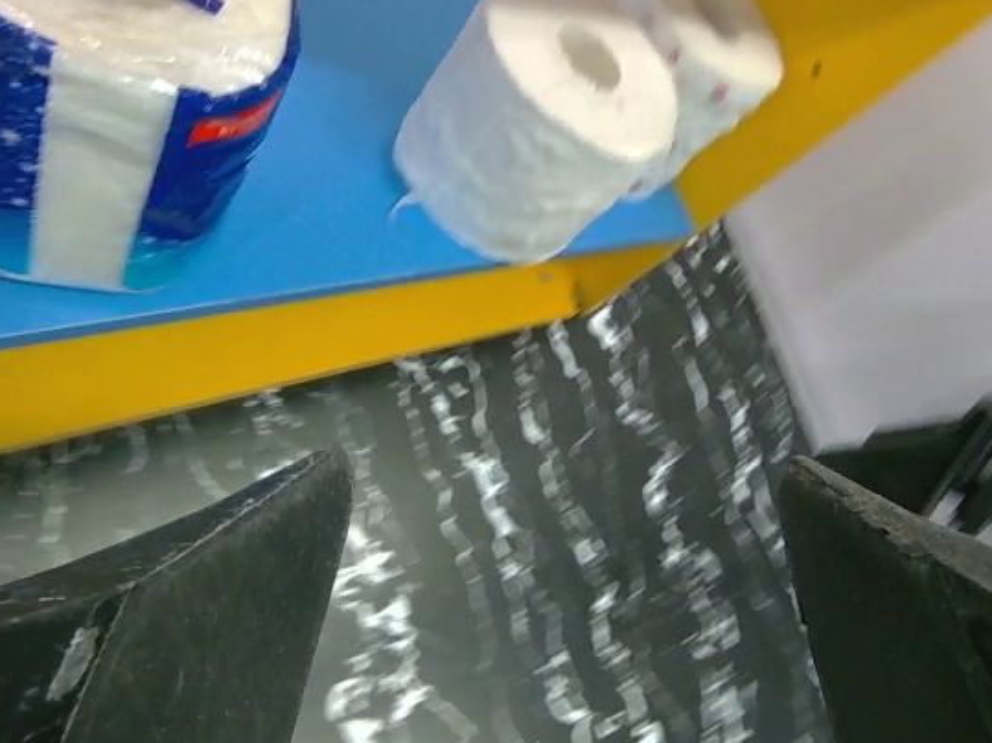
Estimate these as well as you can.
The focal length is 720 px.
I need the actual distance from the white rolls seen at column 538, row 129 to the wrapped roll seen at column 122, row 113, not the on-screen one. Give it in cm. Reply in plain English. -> Straight-line distance, the white rolls seen at column 538, row 129 to the wrapped roll seen at column 122, row 113: 16.7 centimeters.
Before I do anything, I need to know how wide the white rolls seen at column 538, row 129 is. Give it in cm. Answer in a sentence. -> The estimated width of the white rolls seen at column 538, row 129 is 10.8 centimeters.
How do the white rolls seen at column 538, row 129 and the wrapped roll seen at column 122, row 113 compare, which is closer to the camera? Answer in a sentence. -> When the white rolls seen at column 538, row 129 and the wrapped roll seen at column 122, row 113 are compared by distance to the camera, the closer is the wrapped roll.
